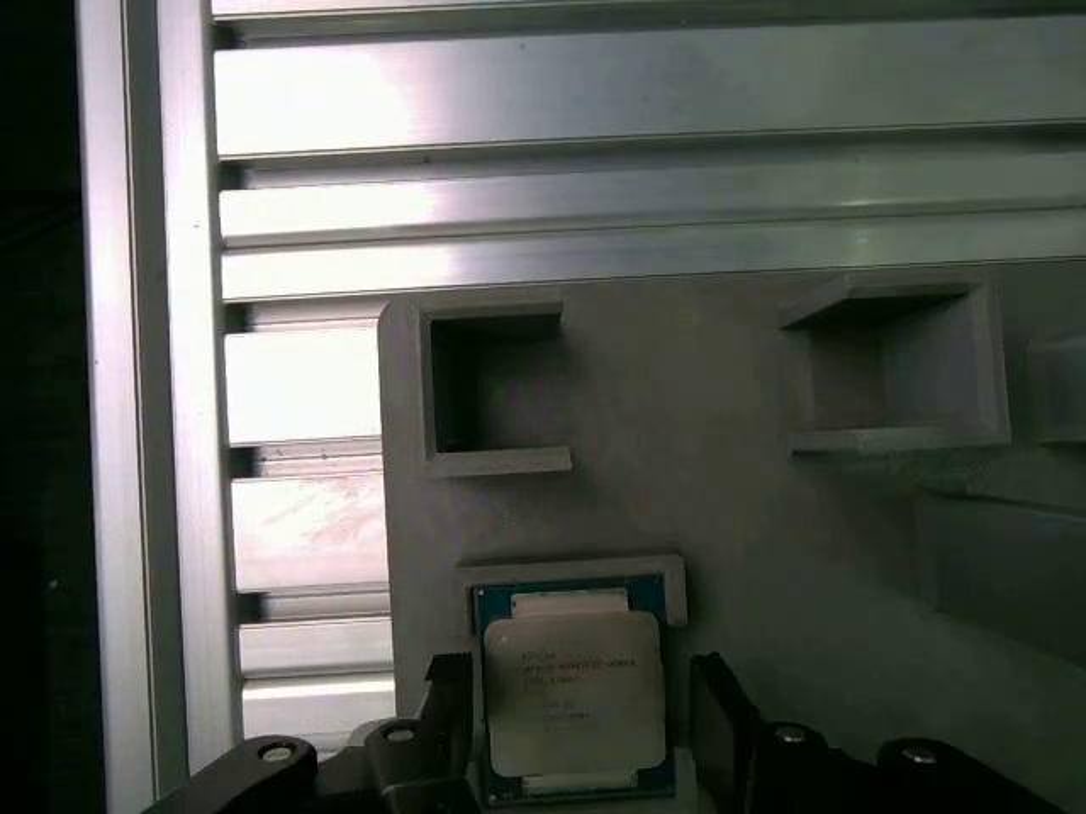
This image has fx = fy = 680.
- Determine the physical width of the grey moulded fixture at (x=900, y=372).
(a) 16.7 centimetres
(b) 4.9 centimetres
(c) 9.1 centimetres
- (b)
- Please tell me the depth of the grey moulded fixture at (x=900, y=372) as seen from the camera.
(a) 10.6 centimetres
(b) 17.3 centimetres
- (b)
